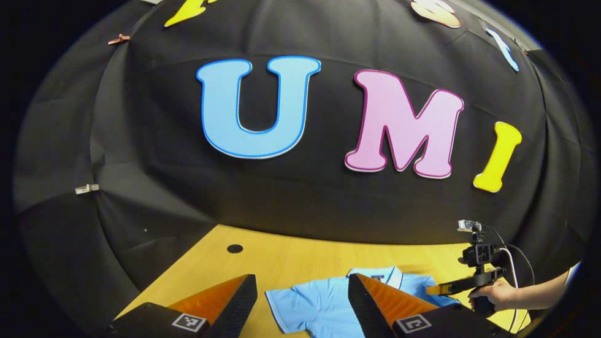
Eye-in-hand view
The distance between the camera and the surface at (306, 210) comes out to 22.8 inches.
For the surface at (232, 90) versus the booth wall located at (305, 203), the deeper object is the booth wall located at (305, 203).
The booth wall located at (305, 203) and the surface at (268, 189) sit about 4.6 inches from each other.
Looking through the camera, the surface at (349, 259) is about 20.9 inches away.
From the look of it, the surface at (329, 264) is 19.9 inches from the camera.
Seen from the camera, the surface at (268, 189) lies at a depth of 22.0 inches.
